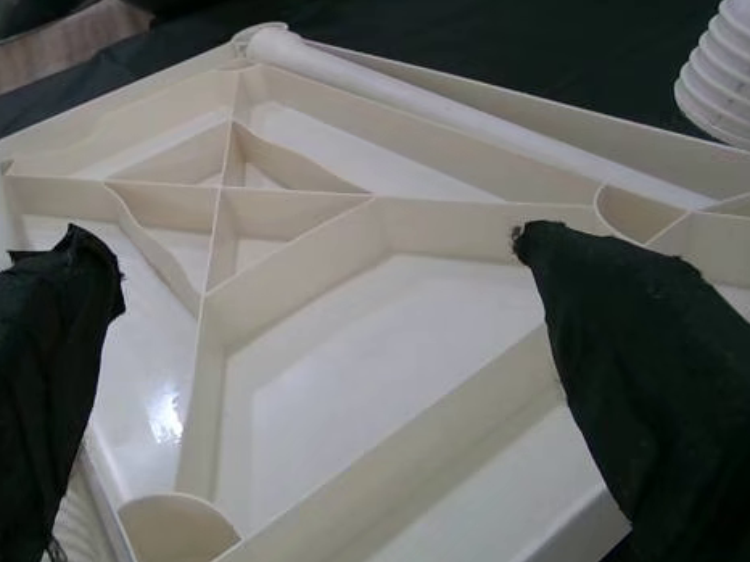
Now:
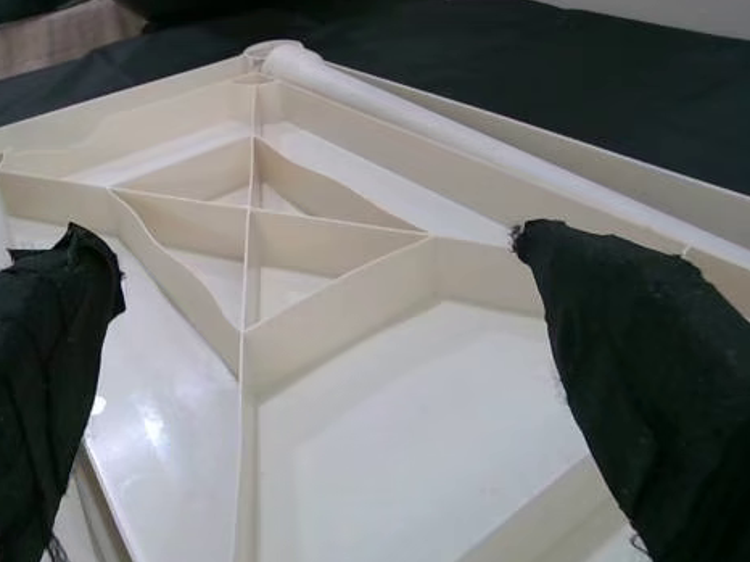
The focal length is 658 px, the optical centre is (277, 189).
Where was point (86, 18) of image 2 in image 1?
[98, 18]
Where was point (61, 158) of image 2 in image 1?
[67, 157]
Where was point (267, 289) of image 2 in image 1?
[241, 258]
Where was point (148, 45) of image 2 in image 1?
[151, 40]
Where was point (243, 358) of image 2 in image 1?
[203, 318]
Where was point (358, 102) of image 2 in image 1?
[330, 77]
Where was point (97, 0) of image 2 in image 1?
[106, 0]
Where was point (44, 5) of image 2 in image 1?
[58, 11]
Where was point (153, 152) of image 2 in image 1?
[149, 143]
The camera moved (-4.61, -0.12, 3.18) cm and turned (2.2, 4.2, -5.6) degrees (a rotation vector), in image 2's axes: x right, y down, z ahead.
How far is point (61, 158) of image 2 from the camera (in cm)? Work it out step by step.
In image 1: (67, 157)
Lens distortion: small
Without the rotation = (67, 157) rotated by (-2.2, -4.2, 5.6) degrees = (16, 159)
Parallax in x = 16 - 61 = -45 px
Pixels from centre = 16 - 277 = -261 px
Depth = (focal length * move right - pixels from centre * move ahead) / parallax = (658 * (-4.61) - (-261) * 3.18) / (-45) = (-3033.38 - (-829.98)) / (-45) = -2203.4 / (-45) = 49.0 cm
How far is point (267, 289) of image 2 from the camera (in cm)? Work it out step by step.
In image 1: (241, 258)
Lens distortion: small
Without the rotation = (241, 258) rotated by (-2.2, -4.2, 5.6) degrees = (184, 278)
Parallax in x = 184 - 267 = -83 px
Pixels from centre = 184 - 277 = -93 px
Depth = (focal length * move right - pixels from centre * move ahead) / parallax = (658 * (-4.61) - (-93) * 3.18) / (-83) = (-3033.38 - (-295.74)) / (-83) = -2737.64 / (-83) = 33.0 cm
